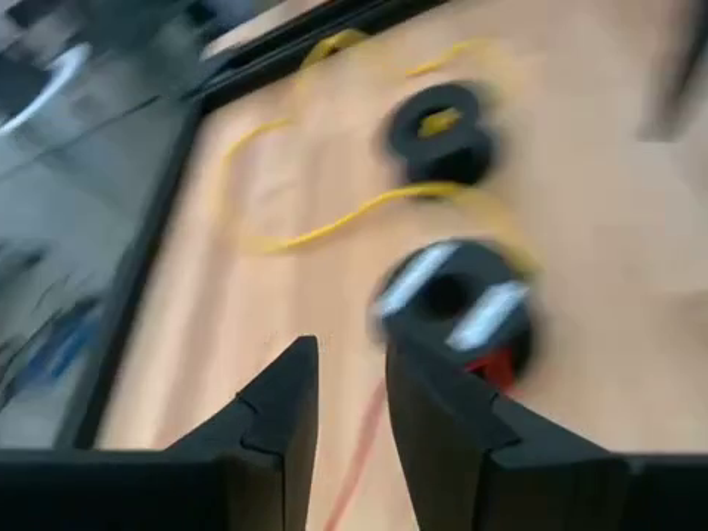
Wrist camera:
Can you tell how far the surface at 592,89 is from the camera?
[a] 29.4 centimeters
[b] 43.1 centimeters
a
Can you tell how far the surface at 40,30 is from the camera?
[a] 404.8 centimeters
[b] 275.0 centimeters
b
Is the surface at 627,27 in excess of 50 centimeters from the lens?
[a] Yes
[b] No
b
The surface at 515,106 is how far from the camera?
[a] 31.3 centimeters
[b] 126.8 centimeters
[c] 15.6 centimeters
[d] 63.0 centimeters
a
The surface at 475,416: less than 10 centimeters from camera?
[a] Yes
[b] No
a
